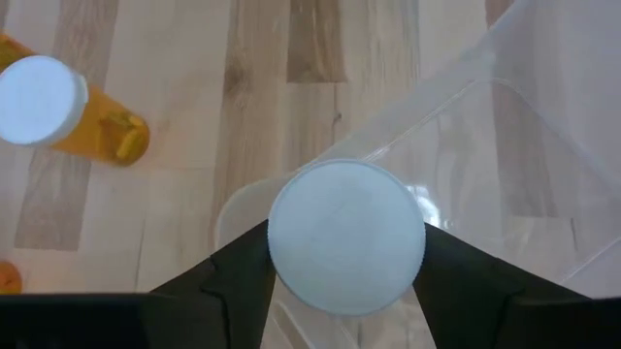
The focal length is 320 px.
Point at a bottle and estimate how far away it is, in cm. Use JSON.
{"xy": [61, 115], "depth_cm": 14.7}
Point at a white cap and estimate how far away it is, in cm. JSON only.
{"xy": [44, 90], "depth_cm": 15.0}
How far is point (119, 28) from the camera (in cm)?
23.0
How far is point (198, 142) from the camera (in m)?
0.21
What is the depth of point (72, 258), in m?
0.20
